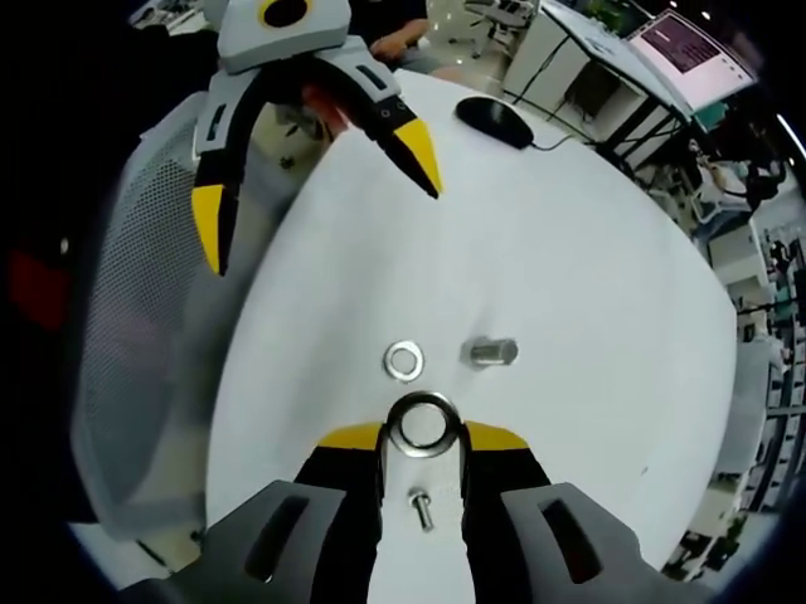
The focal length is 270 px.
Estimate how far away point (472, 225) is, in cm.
25.9
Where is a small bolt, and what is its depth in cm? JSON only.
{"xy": [418, 497], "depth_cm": 19.7}
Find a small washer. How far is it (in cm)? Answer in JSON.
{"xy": [401, 346], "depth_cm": 22.9}
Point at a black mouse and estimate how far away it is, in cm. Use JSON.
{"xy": [485, 113], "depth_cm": 26.9}
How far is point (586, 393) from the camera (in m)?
0.24
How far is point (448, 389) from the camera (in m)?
0.23
